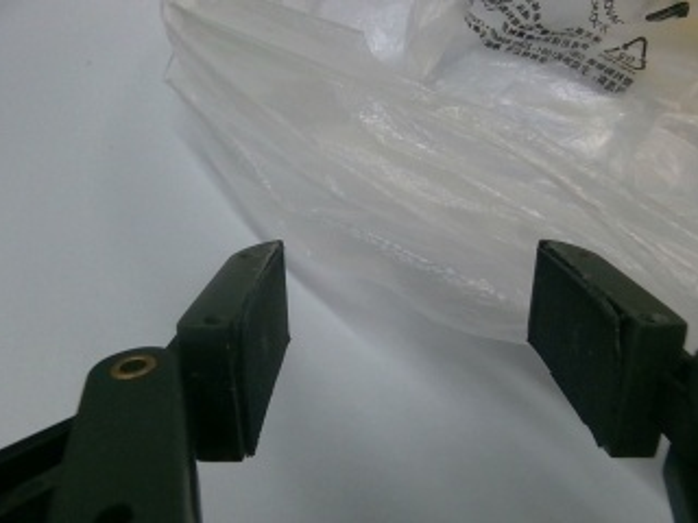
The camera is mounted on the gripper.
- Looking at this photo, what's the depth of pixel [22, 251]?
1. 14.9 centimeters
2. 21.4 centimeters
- 2
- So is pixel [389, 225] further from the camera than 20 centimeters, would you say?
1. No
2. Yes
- 1
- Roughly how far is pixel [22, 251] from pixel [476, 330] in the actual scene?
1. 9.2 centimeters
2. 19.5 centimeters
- 2
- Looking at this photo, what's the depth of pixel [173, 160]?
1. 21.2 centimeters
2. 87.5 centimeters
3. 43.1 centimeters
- 1
